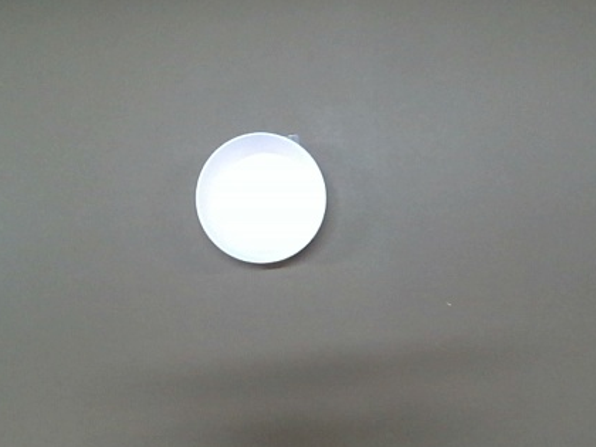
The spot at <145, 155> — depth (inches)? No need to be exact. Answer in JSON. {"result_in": 22}
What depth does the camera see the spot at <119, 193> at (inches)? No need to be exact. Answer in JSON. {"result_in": 22}
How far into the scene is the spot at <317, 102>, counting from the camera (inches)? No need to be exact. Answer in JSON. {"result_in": 22}
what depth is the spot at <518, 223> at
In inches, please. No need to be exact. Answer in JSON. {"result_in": 21}
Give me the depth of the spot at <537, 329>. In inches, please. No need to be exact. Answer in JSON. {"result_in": 21}
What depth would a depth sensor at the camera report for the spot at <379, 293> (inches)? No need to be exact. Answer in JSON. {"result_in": 21}
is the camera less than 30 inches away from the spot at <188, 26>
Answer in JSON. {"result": true}
